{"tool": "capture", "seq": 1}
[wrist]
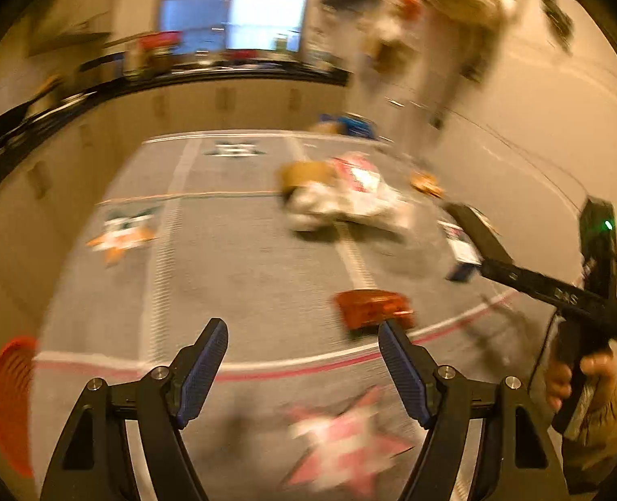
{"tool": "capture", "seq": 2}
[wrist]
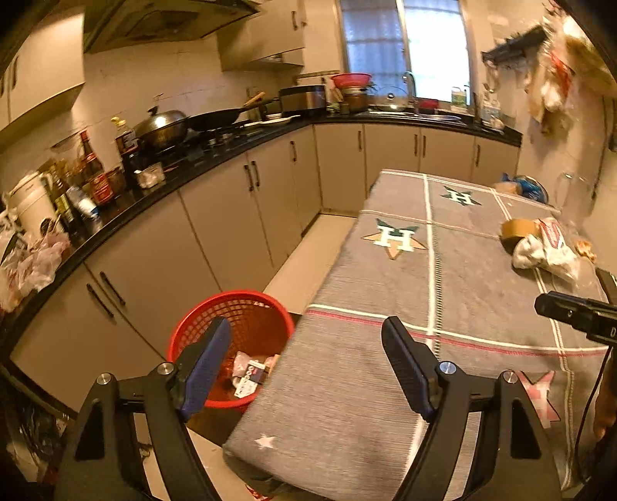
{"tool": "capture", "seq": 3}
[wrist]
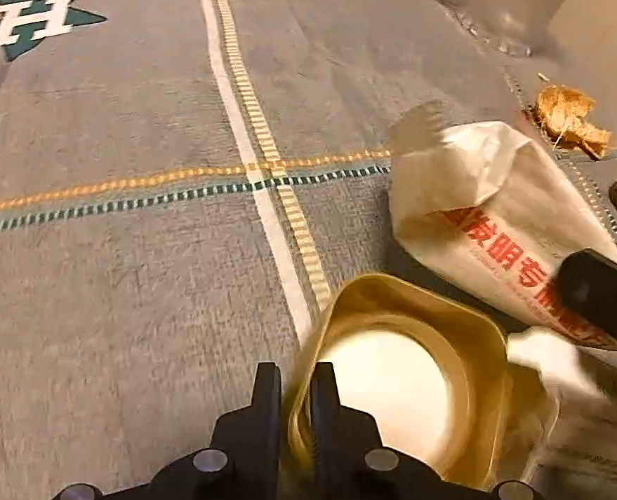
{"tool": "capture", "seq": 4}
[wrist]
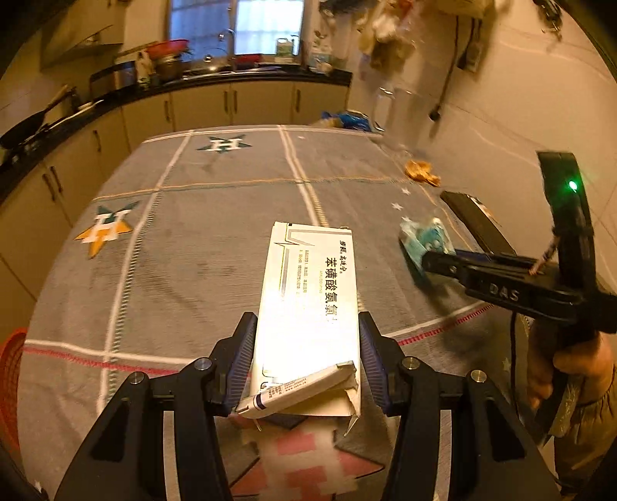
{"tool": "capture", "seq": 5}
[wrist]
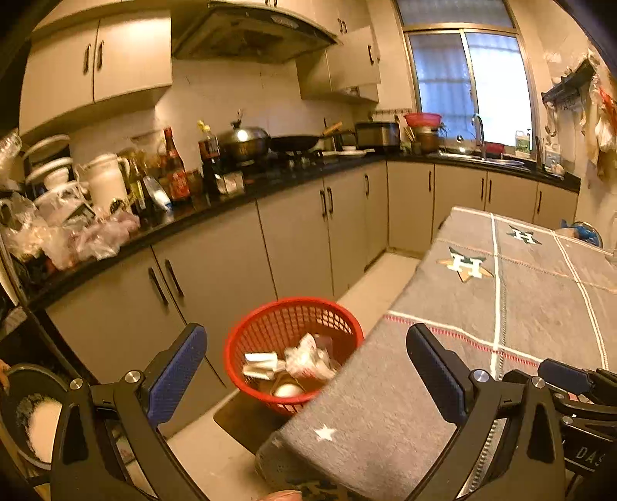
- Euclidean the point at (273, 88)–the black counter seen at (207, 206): 45.5 inches
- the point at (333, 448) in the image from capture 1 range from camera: 5.3 inches
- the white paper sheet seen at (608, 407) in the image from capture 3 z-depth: 4.1 inches
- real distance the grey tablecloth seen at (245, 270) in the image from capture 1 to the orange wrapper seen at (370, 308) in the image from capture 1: 4.9 inches
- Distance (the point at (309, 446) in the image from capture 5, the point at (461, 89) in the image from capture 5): 96.1 inches
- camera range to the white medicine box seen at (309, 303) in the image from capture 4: 4.7 inches
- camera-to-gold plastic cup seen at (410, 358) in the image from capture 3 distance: 5.4 inches
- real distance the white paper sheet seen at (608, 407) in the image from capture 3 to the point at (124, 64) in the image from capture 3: 10.2 inches
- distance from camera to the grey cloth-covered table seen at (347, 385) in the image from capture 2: 7.7 inches
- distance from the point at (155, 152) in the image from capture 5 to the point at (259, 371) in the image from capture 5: 40.5 inches
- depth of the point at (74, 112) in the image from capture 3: 6.9 inches
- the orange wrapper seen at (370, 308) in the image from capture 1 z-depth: 7.9 inches
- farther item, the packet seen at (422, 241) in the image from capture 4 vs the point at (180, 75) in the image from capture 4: the point at (180, 75) in the image from capture 4
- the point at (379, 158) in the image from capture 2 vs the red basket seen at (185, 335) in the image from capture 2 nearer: the red basket seen at (185, 335) in the image from capture 2
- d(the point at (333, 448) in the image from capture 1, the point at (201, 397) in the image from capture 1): 4.8 inches
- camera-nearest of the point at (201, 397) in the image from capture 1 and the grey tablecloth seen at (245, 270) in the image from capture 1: the point at (201, 397) in the image from capture 1
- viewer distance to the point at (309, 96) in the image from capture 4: 47.2 inches
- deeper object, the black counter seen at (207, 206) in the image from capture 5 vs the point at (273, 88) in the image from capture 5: the point at (273, 88) in the image from capture 5
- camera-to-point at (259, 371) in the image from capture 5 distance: 13.0 inches
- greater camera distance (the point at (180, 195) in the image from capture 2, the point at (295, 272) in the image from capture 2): the point at (295, 272) in the image from capture 2
